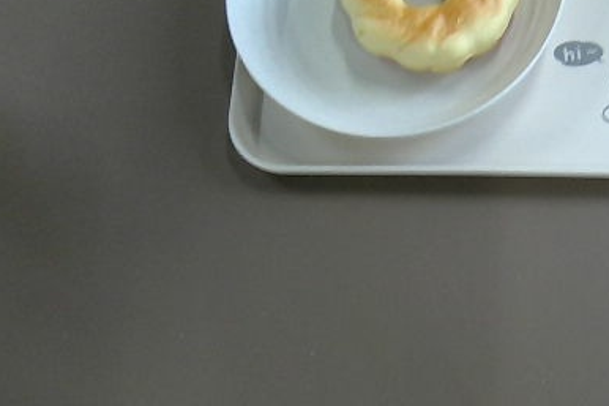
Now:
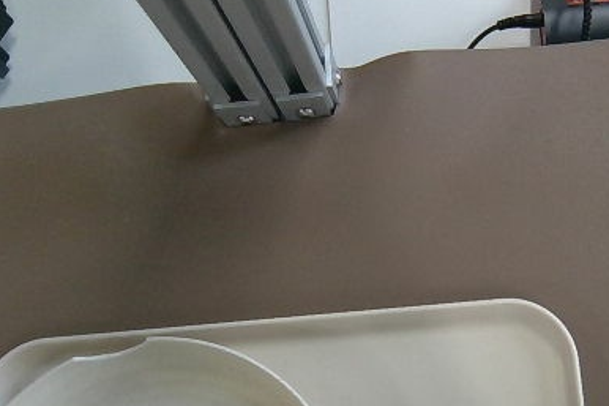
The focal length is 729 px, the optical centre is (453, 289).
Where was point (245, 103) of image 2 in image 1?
out of view
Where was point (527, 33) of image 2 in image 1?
out of view
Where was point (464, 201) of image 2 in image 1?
out of view
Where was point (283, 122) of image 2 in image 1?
out of view
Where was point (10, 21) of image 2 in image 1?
out of view
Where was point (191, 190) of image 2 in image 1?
out of view
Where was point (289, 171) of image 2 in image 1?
out of view
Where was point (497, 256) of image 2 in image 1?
out of view
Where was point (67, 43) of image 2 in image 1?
out of view
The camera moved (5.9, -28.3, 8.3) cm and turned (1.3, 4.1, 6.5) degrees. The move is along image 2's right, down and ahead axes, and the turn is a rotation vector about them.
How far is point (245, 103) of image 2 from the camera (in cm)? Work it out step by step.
In image 1: out of view, so can't triangulate
Depth by eye ≈ 39.0 cm
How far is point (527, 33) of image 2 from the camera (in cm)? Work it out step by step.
In image 1: out of view, so can't triangulate
Depth by eye ≈ 51.1 cm
